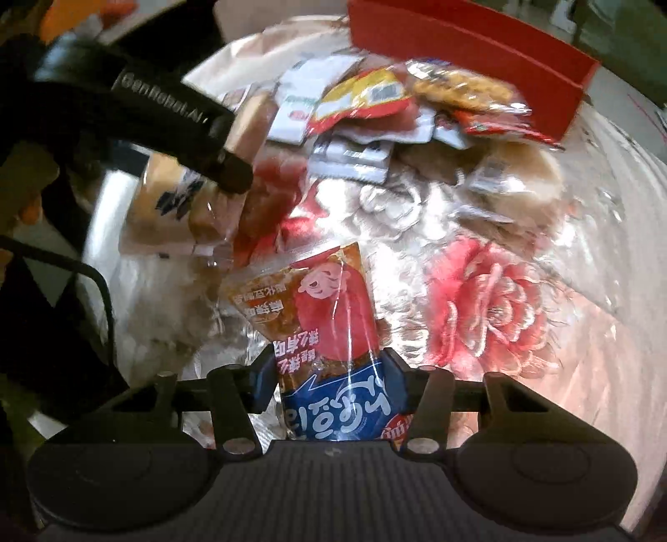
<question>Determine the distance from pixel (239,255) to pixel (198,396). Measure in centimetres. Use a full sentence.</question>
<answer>Pixel (239,255) and pixel (198,396) sit about 14.1 centimeters from each other.</answer>
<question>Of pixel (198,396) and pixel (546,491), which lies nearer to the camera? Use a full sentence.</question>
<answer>From the camera's viewpoint, the closer of pixel (198,396) and pixel (546,491) is pixel (546,491).</answer>
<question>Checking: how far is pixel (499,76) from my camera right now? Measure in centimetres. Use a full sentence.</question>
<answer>Pixel (499,76) appears at a camera distance of 21.5 centimeters.</answer>
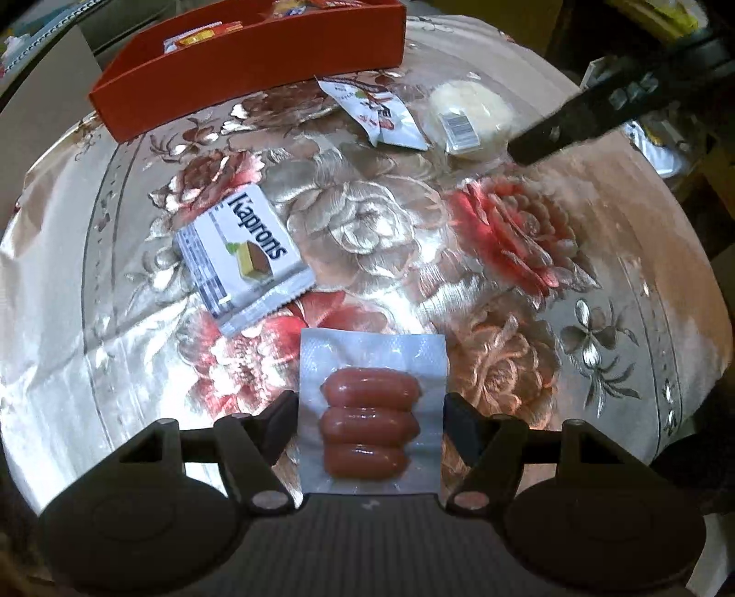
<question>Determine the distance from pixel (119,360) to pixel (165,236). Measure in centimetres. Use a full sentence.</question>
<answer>Pixel (119,360) and pixel (165,236) sit about 8.4 centimeters from each other.</answer>
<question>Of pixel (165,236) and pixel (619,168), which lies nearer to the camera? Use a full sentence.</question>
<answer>From the camera's viewpoint, the closer of pixel (165,236) and pixel (619,168) is pixel (165,236).</answer>
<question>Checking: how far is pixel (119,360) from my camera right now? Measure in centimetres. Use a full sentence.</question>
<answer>Pixel (119,360) appears at a camera distance of 16.3 centimeters.</answer>
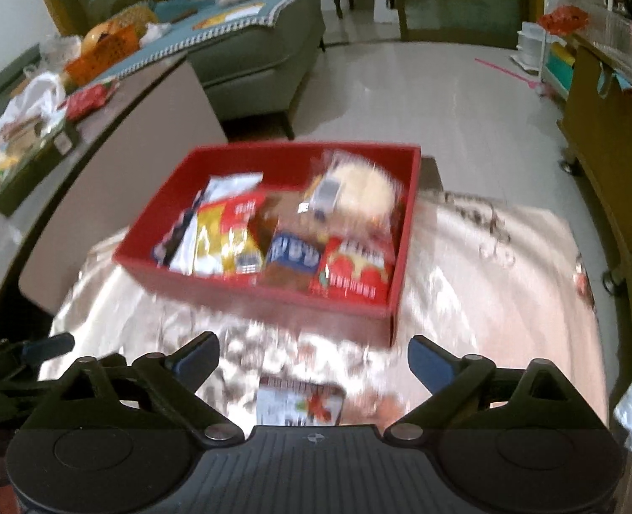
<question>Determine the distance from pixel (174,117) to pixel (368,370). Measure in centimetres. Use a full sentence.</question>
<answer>Pixel (174,117) and pixel (368,370) sit about 60.1 centimeters from each other.</answer>
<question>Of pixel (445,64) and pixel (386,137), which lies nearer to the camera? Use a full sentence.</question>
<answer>From the camera's viewpoint, the closer of pixel (445,64) and pixel (386,137) is pixel (386,137).</answer>
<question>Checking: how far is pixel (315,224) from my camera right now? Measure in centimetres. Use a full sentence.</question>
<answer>Pixel (315,224) appears at a camera distance of 24.2 centimeters.</answer>
